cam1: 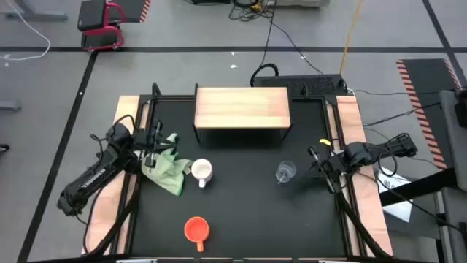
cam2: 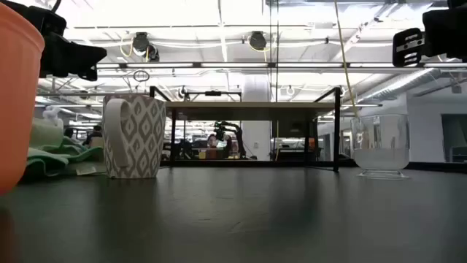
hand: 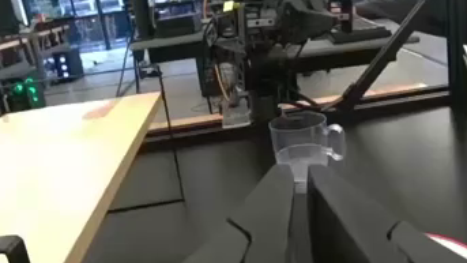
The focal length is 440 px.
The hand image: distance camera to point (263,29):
598 mm
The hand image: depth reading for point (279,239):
69 mm
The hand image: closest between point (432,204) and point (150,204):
Point (432,204)
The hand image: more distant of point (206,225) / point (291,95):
Point (291,95)
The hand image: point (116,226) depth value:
558 mm
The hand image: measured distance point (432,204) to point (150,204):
351 mm
